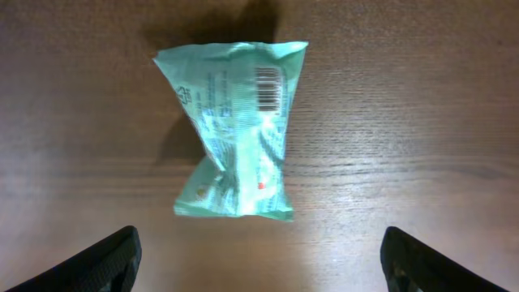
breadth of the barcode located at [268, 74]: 1.2 centimeters.
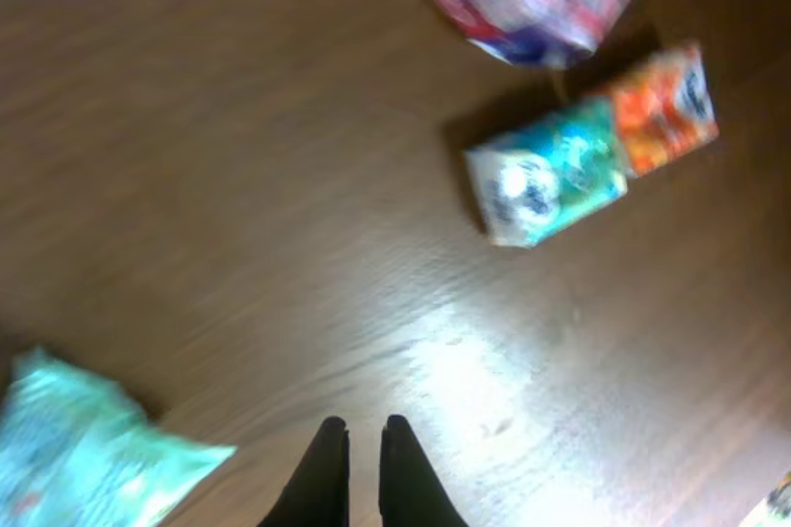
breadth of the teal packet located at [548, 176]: 5.5 centimeters.
